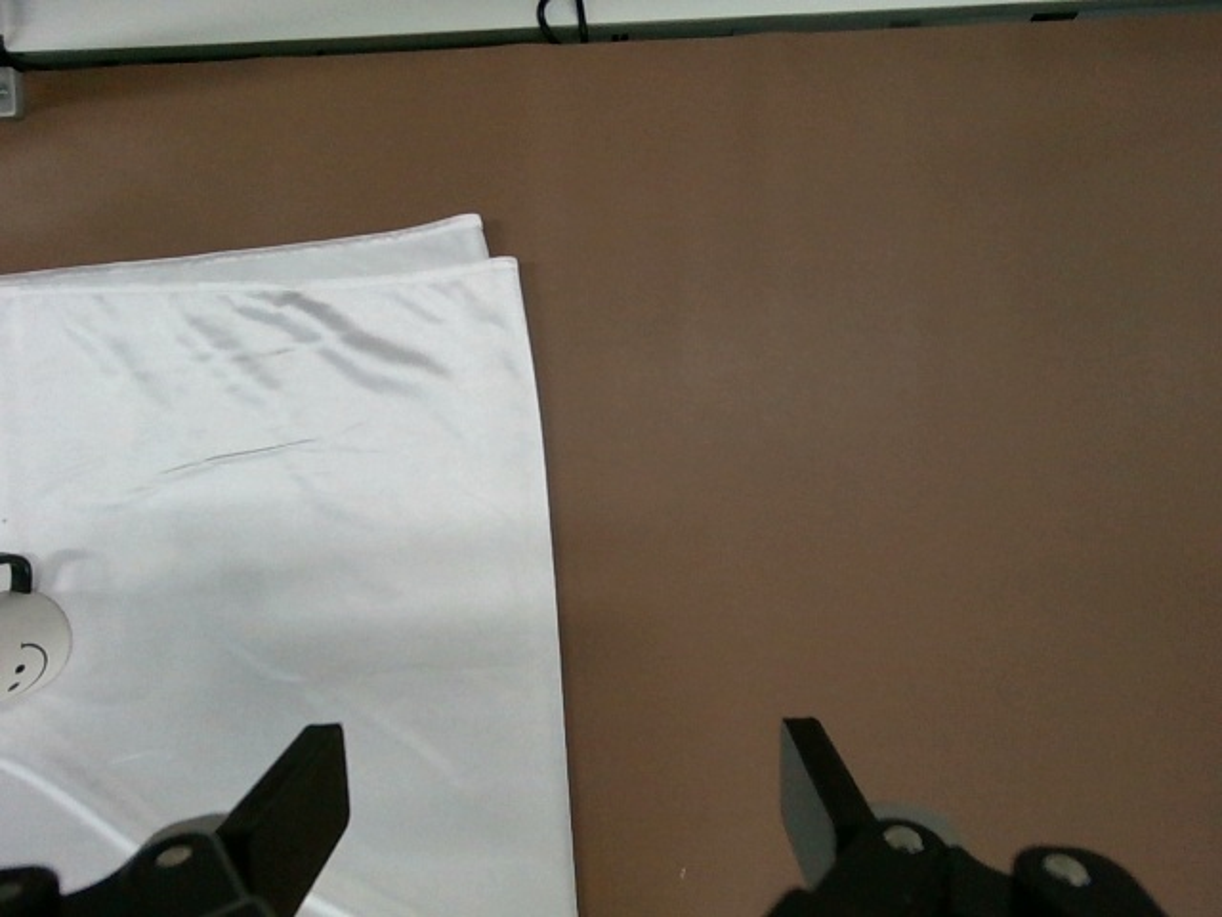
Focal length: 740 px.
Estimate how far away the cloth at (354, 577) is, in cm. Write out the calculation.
True span ≈ 43.9 cm
Edges: (39, 581), (551, 575)
Apparent span = √((551 − 39)² + (581 − 575)²) = 512 px
Distance = focal length × true span ÷ apparent span = 740 × 43.9 ÷ 512 = 63.4 cm
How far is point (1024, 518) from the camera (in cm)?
61.3
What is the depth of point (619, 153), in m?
0.61
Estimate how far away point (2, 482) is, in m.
0.62
